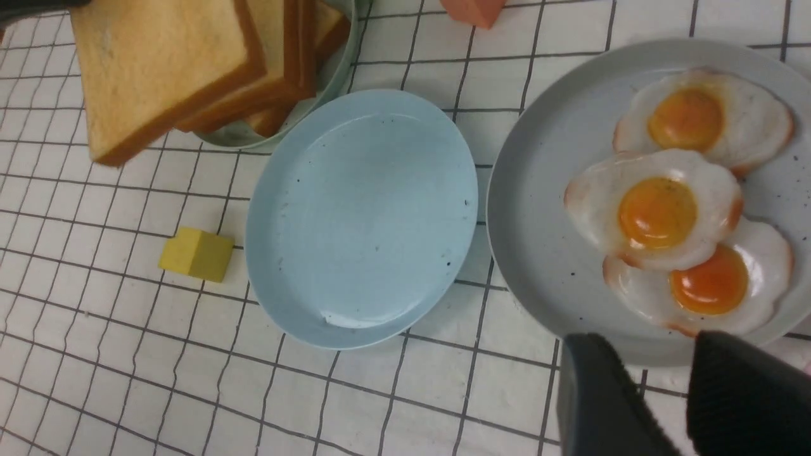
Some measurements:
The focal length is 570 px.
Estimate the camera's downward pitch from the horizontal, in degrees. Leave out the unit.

58

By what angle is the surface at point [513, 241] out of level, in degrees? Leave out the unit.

37

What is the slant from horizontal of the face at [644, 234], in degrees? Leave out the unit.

14

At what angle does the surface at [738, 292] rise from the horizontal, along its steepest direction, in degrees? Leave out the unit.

22

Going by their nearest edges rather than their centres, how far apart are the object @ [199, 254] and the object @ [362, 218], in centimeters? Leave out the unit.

2.6

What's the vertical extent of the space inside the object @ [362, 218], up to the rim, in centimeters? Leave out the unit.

1.5

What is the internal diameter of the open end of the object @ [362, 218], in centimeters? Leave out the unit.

17.5

